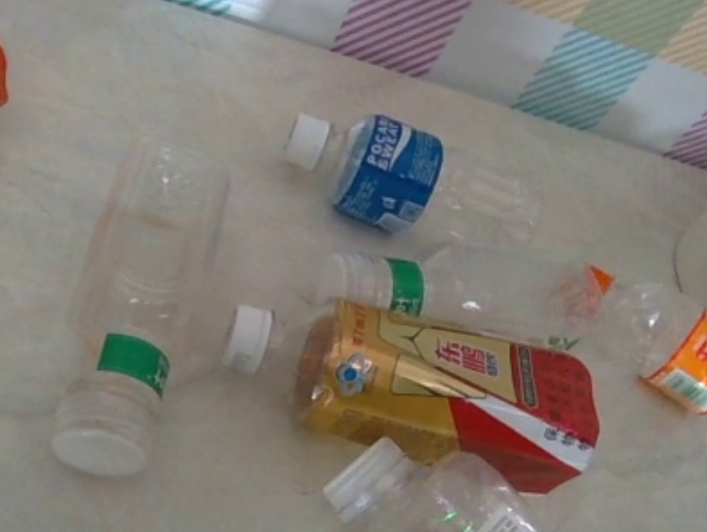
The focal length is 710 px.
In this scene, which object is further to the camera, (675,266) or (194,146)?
(675,266)

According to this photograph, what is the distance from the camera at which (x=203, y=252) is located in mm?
391

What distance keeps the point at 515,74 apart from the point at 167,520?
1.577ft

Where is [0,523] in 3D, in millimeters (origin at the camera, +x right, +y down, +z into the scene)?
(-141, 103, 262)

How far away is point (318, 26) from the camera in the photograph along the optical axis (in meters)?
0.567

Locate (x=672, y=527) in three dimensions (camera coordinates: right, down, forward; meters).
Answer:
(0.183, 0.151, 0.417)

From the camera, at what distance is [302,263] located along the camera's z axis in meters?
0.420

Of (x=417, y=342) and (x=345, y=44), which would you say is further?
(x=345, y=44)

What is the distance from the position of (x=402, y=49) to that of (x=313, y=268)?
25.4 centimetres

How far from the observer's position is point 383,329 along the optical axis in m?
0.326

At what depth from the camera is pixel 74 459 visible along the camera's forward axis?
0.270 metres

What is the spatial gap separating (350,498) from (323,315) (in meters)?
0.089

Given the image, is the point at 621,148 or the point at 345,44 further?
the point at 621,148

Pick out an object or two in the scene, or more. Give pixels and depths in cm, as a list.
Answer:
- plastic bottles (456, 398): 32.4 cm

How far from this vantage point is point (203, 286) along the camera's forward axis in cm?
37.8

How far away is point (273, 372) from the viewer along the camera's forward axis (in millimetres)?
364

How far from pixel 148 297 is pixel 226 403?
0.241 ft

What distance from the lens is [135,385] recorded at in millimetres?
275
